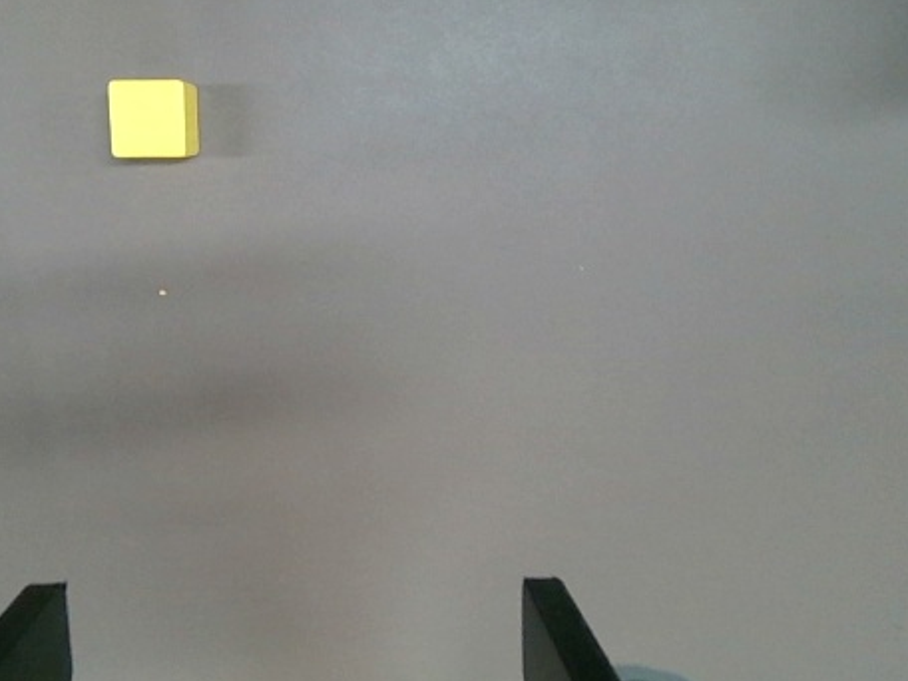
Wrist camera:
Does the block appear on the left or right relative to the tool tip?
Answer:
left
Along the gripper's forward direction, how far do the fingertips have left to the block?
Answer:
approx. 0.346 m
